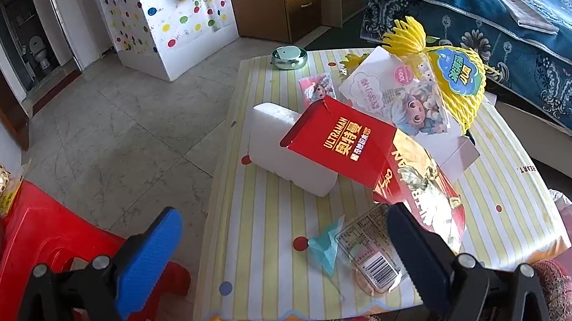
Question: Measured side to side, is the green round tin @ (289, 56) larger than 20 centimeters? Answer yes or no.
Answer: No.

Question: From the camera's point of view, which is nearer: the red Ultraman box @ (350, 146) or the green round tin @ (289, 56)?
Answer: The red Ultraman box.

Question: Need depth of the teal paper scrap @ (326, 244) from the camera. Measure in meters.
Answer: 0.216 meters.

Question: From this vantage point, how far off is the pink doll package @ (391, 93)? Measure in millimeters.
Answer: 237 millimeters.

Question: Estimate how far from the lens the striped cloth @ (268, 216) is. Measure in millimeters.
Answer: 254 millimeters.

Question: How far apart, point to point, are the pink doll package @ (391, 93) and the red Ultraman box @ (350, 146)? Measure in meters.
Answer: 0.076 meters.

